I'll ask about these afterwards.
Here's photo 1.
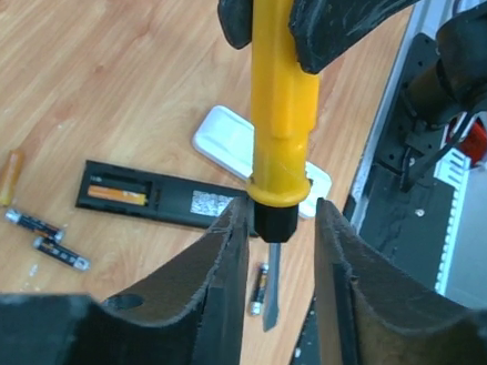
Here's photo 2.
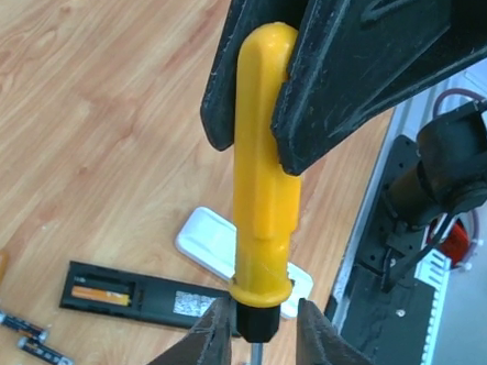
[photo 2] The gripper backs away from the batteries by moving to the right.
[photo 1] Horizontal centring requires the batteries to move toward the right.
